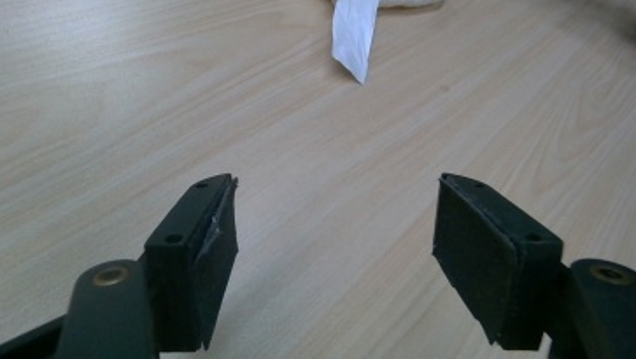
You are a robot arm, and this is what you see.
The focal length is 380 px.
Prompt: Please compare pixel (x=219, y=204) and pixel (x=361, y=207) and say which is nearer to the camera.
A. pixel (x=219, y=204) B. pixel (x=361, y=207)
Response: A.

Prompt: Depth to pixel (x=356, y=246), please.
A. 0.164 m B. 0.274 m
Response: A.

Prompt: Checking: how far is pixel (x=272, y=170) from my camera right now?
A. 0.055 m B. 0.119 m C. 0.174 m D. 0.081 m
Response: C.

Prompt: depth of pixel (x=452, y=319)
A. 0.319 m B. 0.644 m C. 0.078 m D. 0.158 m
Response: D.

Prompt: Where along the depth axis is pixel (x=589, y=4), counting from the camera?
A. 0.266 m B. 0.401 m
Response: B.

